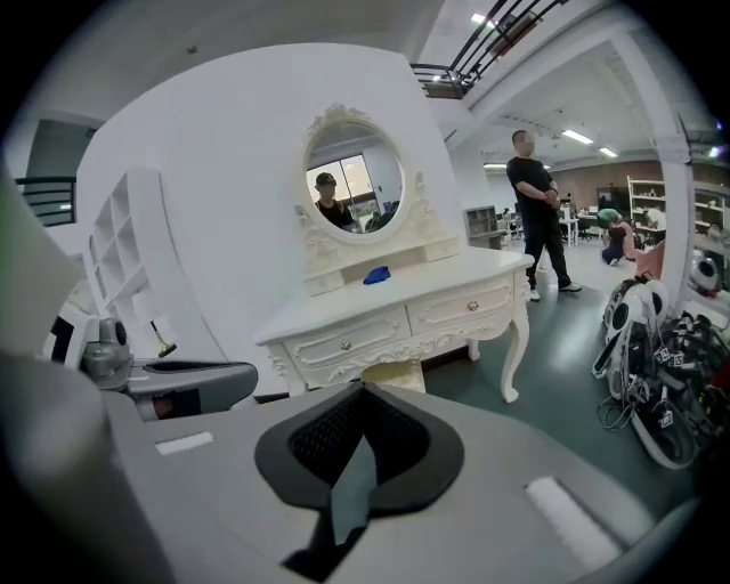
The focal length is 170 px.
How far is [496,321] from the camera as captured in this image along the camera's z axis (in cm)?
48.9

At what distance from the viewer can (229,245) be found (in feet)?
2.438

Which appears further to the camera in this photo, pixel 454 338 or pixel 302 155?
pixel 302 155

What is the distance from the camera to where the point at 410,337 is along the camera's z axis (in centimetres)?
52.2

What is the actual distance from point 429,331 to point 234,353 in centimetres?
116.4

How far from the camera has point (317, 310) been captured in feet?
1.784

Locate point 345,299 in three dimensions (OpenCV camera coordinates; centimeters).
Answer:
(-6.7, 1.4, 56.8)

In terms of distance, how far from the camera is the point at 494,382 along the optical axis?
76.9 centimetres

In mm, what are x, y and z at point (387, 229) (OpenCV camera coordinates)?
(99, -295, 745)

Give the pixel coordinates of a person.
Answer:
(536, 211)

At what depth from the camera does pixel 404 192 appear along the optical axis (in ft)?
2.308

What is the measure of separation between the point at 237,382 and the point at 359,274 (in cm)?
67.2

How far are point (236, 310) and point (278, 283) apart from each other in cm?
33.8

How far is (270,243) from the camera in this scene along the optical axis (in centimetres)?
75.5

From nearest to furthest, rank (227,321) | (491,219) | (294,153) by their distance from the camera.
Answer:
1. (294,153)
2. (227,321)
3. (491,219)

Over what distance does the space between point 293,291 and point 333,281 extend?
0.832ft

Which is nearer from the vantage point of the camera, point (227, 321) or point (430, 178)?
point (430, 178)

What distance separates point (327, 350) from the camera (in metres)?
0.498
